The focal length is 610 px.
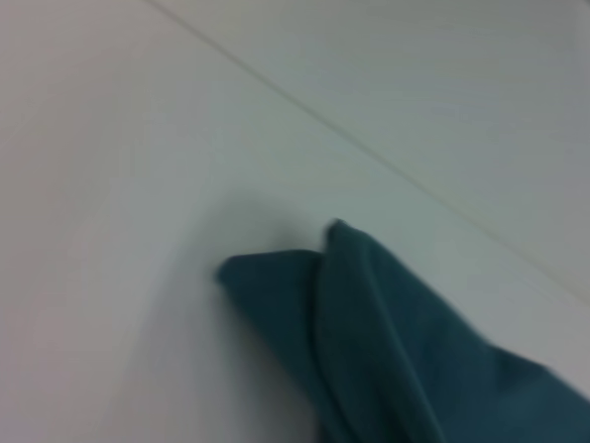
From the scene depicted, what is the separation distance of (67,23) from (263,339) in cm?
16.9

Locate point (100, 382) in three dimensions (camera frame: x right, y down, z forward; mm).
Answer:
(-67, 56, 214)

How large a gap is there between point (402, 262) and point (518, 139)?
0.799 ft

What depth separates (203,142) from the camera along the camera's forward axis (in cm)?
30.0

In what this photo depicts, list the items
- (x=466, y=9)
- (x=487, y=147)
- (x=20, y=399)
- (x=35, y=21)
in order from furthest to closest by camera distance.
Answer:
(x=466, y=9), (x=487, y=147), (x=35, y=21), (x=20, y=399)

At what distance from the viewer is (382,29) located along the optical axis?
474 mm

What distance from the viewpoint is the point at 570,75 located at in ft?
2.271

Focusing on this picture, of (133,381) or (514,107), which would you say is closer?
(133,381)

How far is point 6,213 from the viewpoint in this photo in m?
0.224

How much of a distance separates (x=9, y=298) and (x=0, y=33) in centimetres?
11.8

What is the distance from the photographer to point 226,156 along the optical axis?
0.305 meters

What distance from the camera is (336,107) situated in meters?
0.384

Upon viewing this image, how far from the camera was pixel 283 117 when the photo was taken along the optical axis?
34.8 cm

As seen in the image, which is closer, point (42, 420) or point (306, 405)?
point (42, 420)

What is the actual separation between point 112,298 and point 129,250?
0.022 m

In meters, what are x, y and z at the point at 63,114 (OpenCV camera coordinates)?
(-0.096, -0.044, 0.259)

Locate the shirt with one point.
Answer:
(386, 337)

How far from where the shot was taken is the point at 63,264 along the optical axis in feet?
0.744
